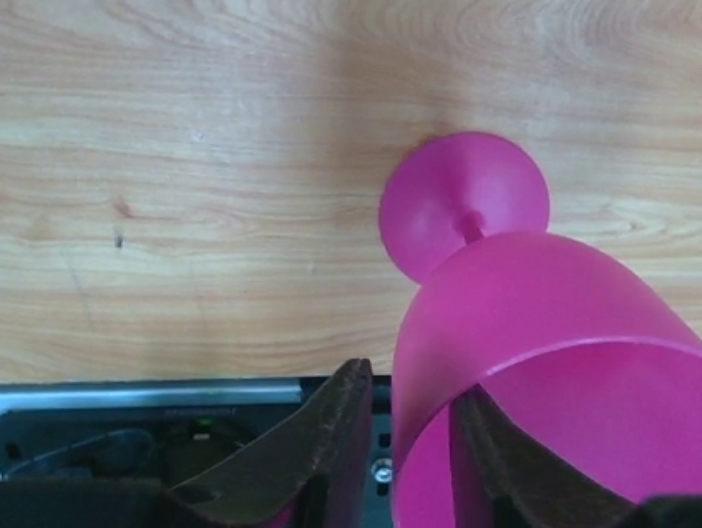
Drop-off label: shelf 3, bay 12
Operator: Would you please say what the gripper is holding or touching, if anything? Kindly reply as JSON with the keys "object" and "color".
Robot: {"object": "goblet", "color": "pink"}
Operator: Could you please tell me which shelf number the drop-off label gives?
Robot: Shelf 3
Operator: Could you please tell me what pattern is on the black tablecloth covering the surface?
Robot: There is no black tablecloth; the surface is bare, light-coloured wood grain.
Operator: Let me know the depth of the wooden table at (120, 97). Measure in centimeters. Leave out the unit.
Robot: 26.0
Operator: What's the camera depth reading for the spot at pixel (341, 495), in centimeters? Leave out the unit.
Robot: 10.4
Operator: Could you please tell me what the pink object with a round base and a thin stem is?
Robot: A pink wine glass or goblet
